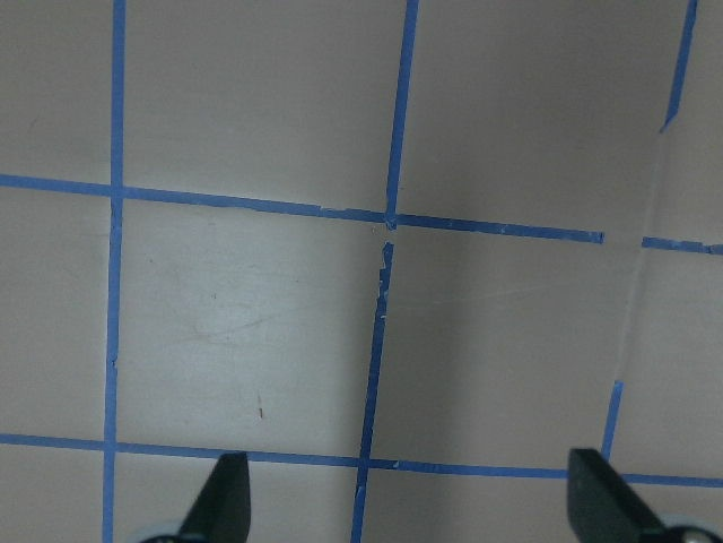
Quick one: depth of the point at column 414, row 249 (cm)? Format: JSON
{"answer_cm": 47.8}
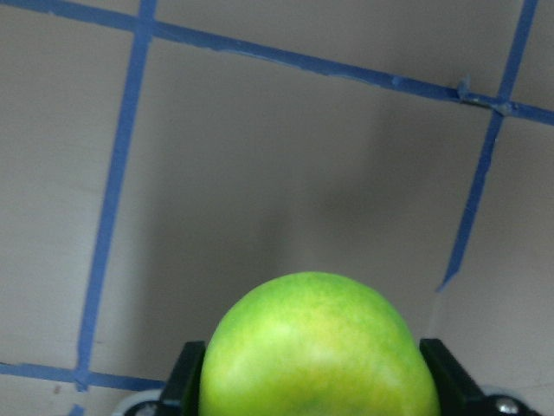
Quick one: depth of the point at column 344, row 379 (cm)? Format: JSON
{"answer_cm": 12.6}
